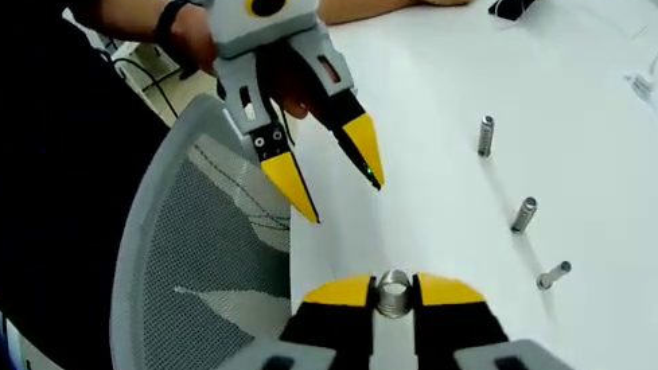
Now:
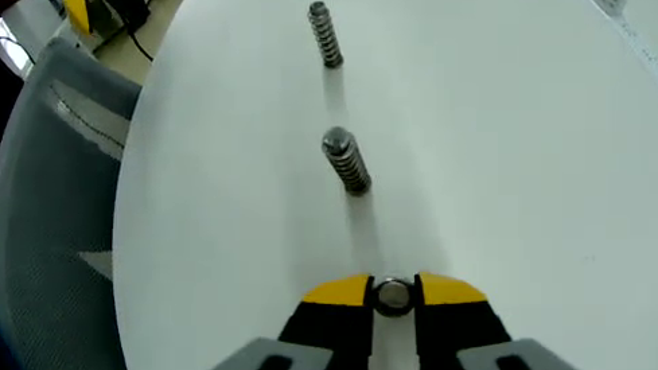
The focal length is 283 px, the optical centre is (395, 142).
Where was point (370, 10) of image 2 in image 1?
[494, 111]
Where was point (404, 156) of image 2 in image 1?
[538, 211]
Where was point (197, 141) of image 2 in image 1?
[388, 205]
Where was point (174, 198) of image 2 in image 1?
[375, 246]
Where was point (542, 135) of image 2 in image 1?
[606, 193]
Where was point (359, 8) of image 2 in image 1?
[486, 109]
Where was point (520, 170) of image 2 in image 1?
[596, 214]
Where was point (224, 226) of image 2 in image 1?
[431, 261]
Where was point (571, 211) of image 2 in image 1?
[623, 234]
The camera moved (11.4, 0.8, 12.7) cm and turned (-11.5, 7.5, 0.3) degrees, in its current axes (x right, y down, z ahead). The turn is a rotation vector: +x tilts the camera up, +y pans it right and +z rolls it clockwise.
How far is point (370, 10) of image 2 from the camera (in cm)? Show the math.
Same point in image 1: (494, 111)
Lens distortion: too large to triangulate
Depth by eye ≈ 25.4 cm
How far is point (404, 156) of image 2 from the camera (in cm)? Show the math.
Same point in image 1: (538, 211)
Lens distortion: too large to triangulate
Depth by eye ≈ 17.7 cm
